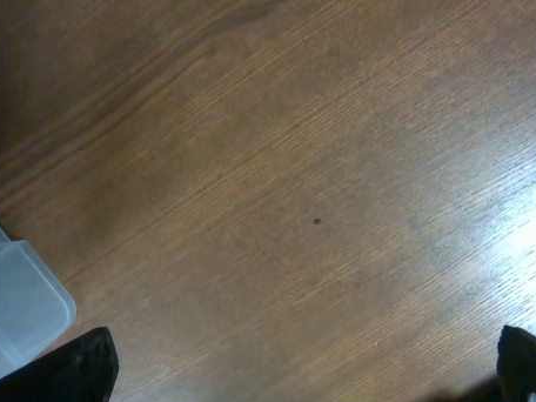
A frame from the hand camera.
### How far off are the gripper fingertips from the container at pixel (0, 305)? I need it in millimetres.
309 mm

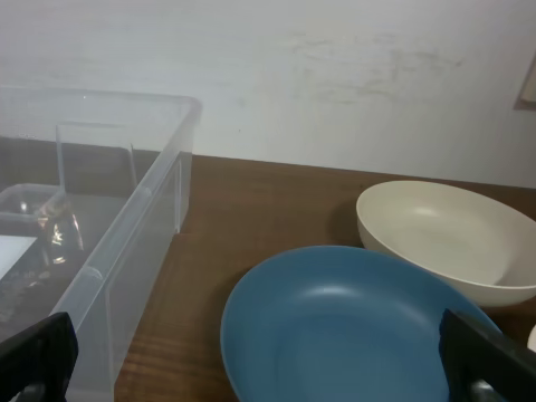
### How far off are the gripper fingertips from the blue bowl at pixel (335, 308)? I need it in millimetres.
257 mm

